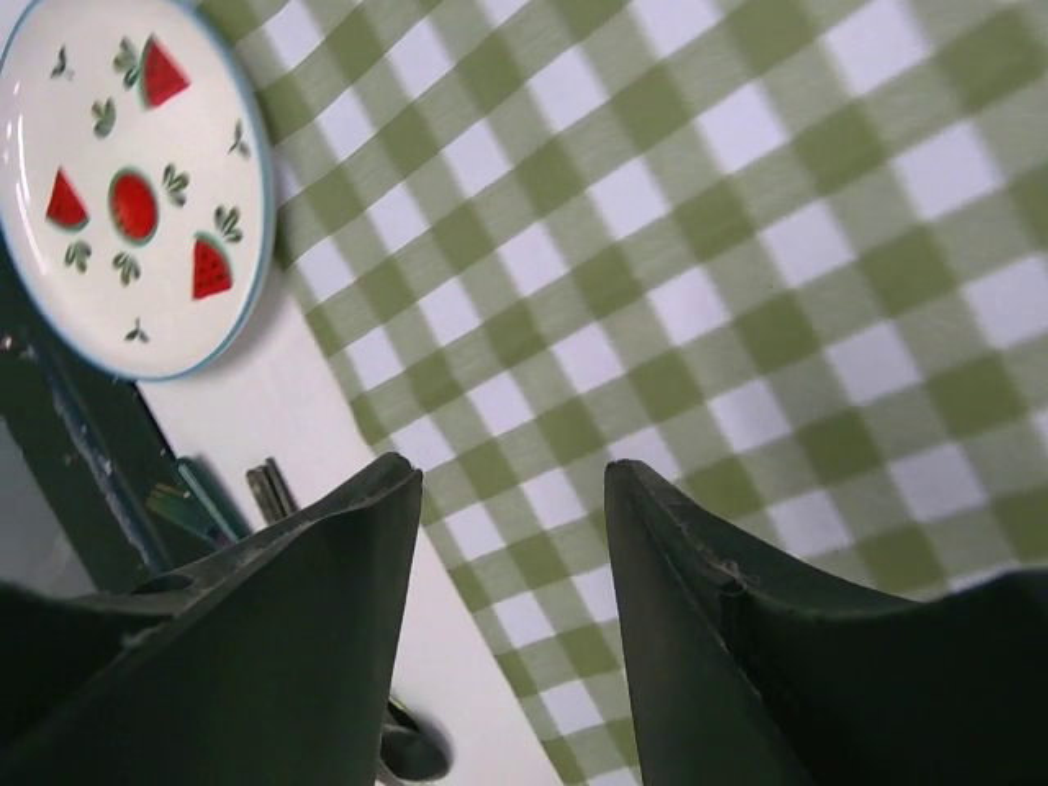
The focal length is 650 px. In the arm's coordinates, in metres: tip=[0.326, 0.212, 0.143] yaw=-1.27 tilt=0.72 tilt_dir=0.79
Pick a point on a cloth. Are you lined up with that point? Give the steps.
Cloth: at (722, 244)
Where the gripper would land if lowered vertically: (634, 362)
Offset right in the picture ≈ 0.032 m
Offset up in the picture ≈ 0.049 m
Picture right, in the arm's axes = (cos(yaw), sin(yaw)) = (cos(-1.27), sin(-1.27)) = (0.296, -0.955)
Picture up, in the arm's axes = (-sin(yaw), cos(yaw)) = (0.955, 0.296)
Move = offset right * picture right + offset up * picture up = 0.032 * (0.296, -0.955) + 0.049 * (0.955, 0.296) = (0.056, -0.016) m
Goal = tip + move = (0.326, 0.212) + (0.056, -0.016) = (0.382, 0.196) m
Distance to move = sqrt(0.056^2 + (-0.016)^2) = 0.058 m
Lined up (within 0.02 m)? 0.058 >= 0.02, so no
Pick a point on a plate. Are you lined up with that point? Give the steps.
Plate: at (136, 180)
Where the gripper would land if lowered vertically: (634, 362)
Offset right in the picture ≈ -0.277 m
Offset up in the picture ≈ 0.078 m
Picture right, in the arm's axes = (cos(yaw), sin(yaw)) = (cos(-1.27), sin(-1.27)) = (0.296, -0.955)
Picture up, in the arm's axes = (-sin(yaw), cos(yaw)) = (0.955, 0.296)
Move = offset right * picture right + offset up * picture up = -0.277 * (0.296, -0.955) + 0.078 * (0.955, 0.296) = (-0.008, 0.288) m
Goal = tip + move = (0.326, 0.212) + (-0.008, 0.288) = (0.318, 0.500) m
Distance to move = sqrt((-0.008)^2 + 0.288^2) = 0.288 m
Lined up (within 0.02 m)? 0.288 >= 0.02, so no
